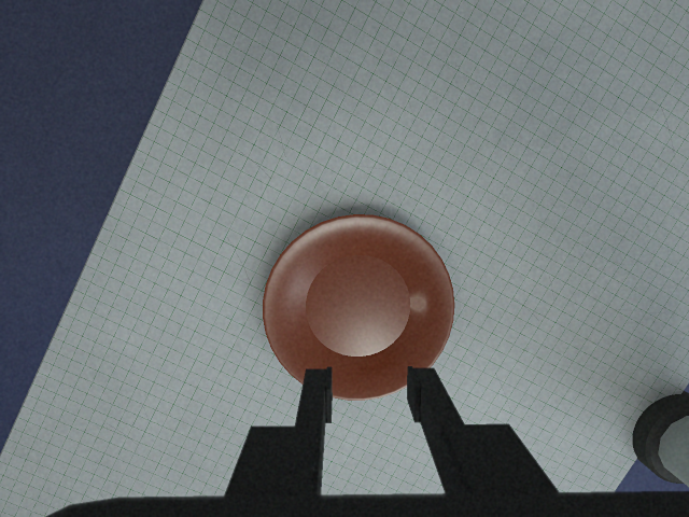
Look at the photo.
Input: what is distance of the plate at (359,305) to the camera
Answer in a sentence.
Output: The plate at (359,305) lies at roughly 37.1 cm from the camera.
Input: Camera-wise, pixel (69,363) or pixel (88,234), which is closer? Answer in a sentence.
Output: Looking at pixel (69,363) and pixel (88,234), what sits nearer the lens is pixel (69,363).
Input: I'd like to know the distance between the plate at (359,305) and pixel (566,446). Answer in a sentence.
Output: The estimated distance from pixel (566,446) to the plate at (359,305) is 26.9 cm.
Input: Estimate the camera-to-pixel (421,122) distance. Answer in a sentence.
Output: Relative to the camera, pixel (421,122) sits at a depth of 35.1 cm.
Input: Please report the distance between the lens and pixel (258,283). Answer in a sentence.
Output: In camera coordinates, pixel (258,283) has a depth of 36.7 cm.
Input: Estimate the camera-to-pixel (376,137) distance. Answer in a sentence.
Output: In this image, the depth of pixel (376,137) is roughly 35.1 cm.
